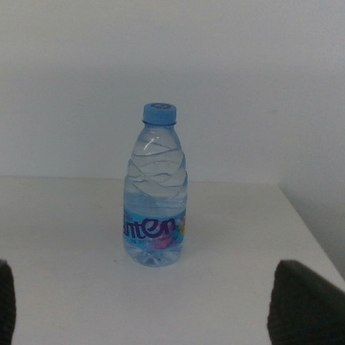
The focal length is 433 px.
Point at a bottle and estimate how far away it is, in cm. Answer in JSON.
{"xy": [153, 192], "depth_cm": 43.3}
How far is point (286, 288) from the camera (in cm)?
10.8
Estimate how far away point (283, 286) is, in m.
0.11
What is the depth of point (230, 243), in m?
0.51
